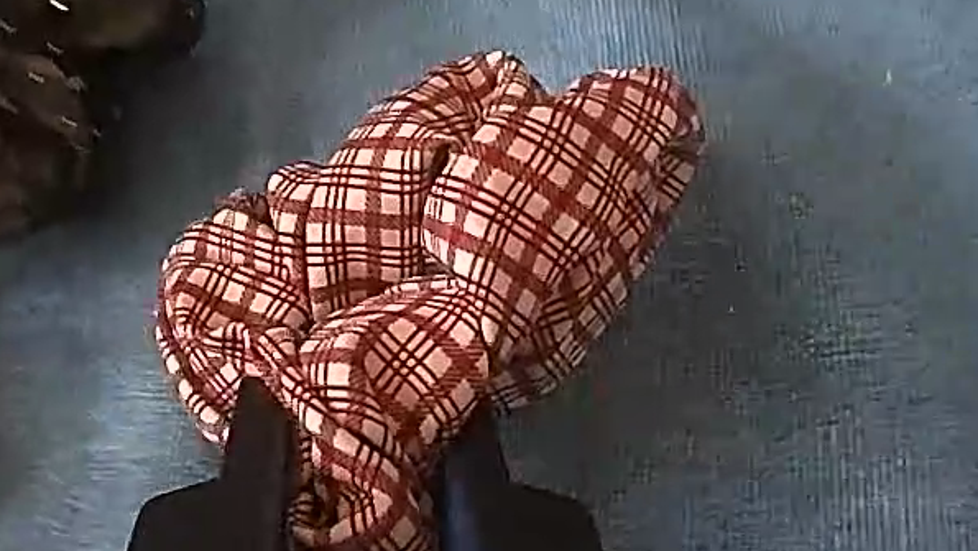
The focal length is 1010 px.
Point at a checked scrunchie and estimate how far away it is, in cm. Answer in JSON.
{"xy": [433, 226], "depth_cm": 12.6}
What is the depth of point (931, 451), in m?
0.124
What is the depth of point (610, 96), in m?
0.134
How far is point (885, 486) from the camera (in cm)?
12.5
